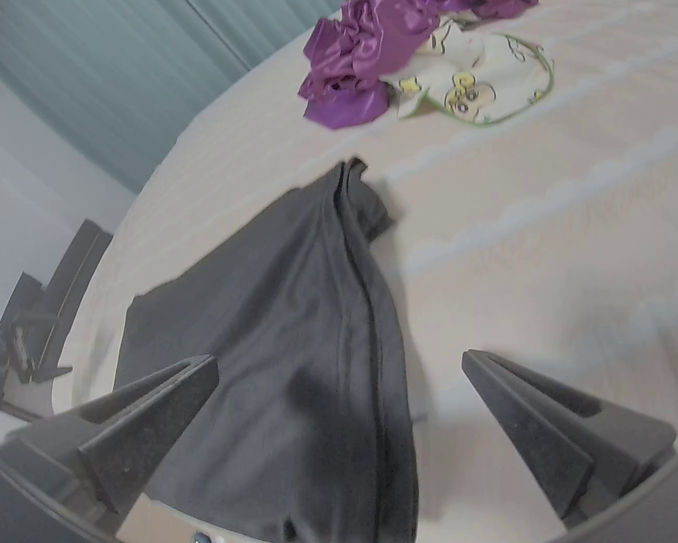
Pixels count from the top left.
Along the viewing direction, how far away is the spot at (281, 401)?
About 5.5 in.

what depth is the spot at (467, 257) at
I'd estimate 5.2 in.

Depth check: which is nearer the camera, the spot at (390, 140) or the spot at (275, 128)?
That would be the spot at (390, 140).

Which one is deeper in the image, the spot at (454, 134) or the spot at (296, 85)?
Looks like the spot at (296, 85).

Need depth of the spot at (369, 292) from the camera.
Around 5.6 in.

Quick check: how far is the spot at (281, 401) from the spot at (275, 128)?
Estimated: 14.8 in.

